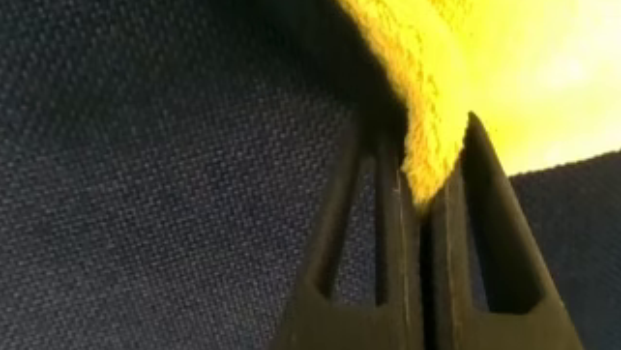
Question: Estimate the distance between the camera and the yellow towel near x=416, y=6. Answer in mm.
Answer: roughly 110mm

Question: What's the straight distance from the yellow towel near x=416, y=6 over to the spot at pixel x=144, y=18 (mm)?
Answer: roughly 48mm

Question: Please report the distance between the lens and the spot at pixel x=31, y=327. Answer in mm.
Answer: roughly 133mm

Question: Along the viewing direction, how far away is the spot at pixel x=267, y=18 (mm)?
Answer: roughly 117mm

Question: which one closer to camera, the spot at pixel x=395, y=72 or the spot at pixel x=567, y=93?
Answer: the spot at pixel x=395, y=72

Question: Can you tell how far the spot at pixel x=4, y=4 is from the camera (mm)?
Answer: roughly 108mm

